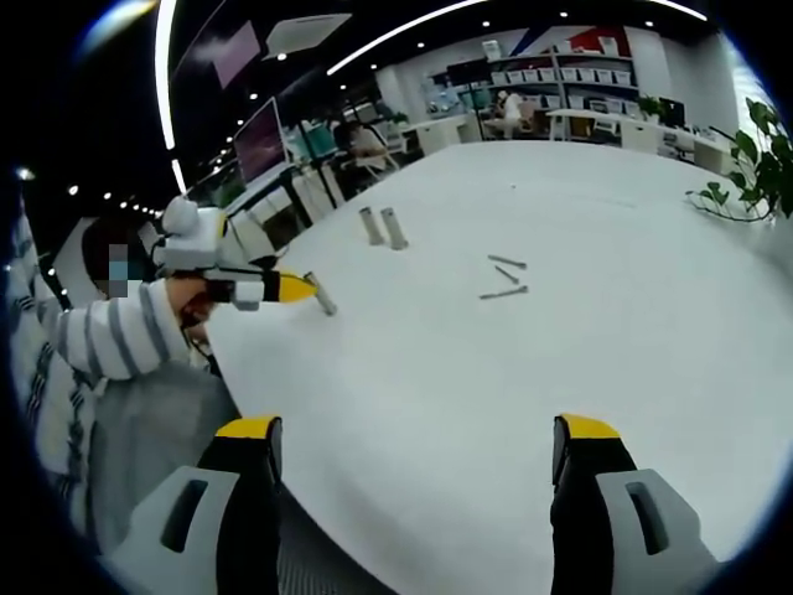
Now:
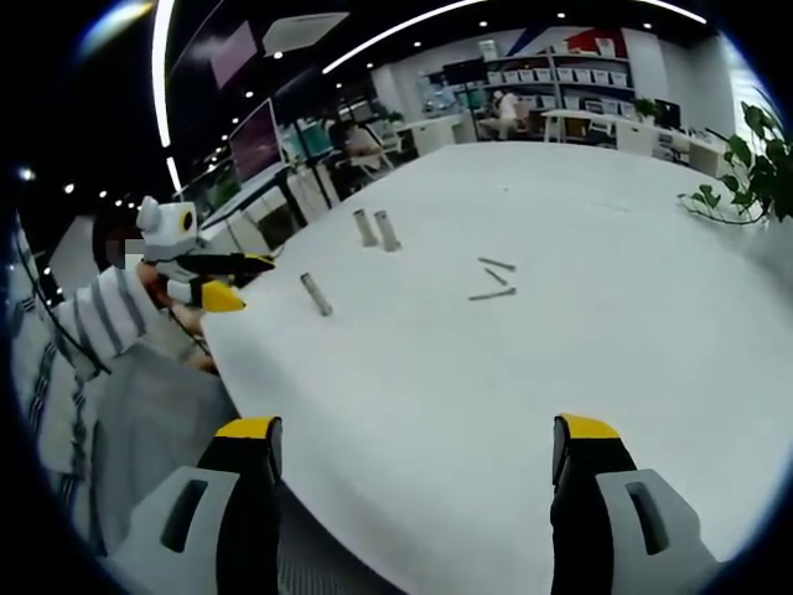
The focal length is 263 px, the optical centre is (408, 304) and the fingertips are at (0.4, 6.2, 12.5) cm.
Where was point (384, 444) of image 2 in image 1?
[388, 444]
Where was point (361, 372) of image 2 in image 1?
[366, 372]
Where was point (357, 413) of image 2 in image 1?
[361, 413]
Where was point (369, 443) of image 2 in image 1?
[373, 443]
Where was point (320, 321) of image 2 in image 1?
[324, 320]
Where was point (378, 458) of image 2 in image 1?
[381, 458]
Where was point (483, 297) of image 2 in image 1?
[493, 296]
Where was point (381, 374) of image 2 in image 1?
[386, 374]
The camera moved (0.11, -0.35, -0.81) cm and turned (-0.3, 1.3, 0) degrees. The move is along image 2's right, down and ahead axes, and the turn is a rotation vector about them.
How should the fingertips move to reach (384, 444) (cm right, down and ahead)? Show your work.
Same point in image 1: (388, 444)
Lens distortion: small
Corrected for the turn = (388, 444) rotated by (0.3, -1.3, 0) degrees = (382, 443)
Shift in x = 382 − 384 = -2 px, too small to triangulate
Estimated depth ≈ 18.9 cm
Right of the camera ≈ -1.9 cm
Down from the camera ≈ 11.3 cm
Offset = (right, down, depth) − fingertips = (-1.9, 11.3, 18.9) − (0.4, 6.2, 12.5) = (-2.3, 5.1, 6.4) cm
Between the fingers? no
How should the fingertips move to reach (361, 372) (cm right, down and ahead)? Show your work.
Same point in image 1: (366, 372)
Lens distortion: small
Corrected for the turn = (366, 372) rotated by (0.3, -1.3, 0) degrees = (360, 371)
Shift in x = 360 − 361 = -1 px, too small to triangulate
Estimated depth ≈ 25.2 cm
Right of the camera ≈ -4.7 cm
Down from the camera ≈ 6.8 cm
Offset = (right, down, depth) − fingertips = (-4.7, 6.8, 25.2) − (0.4, 6.2, 12.5) = (-5.1, 0.6, 12.7) cm
Between the fingers? no
